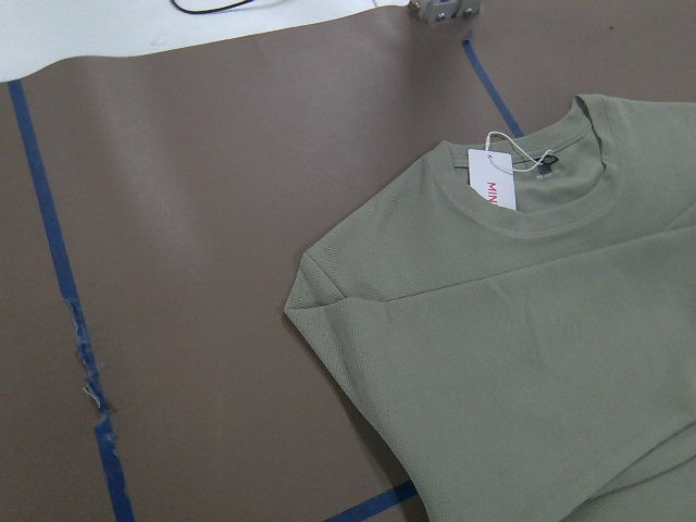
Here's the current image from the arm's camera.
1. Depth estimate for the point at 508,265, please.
About 413 millimetres.
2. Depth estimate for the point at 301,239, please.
About 393 millimetres.
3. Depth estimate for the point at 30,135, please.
About 385 millimetres.
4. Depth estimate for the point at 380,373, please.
About 359 millimetres.
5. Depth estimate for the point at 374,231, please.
About 404 millimetres.
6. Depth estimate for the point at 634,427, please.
About 374 millimetres.
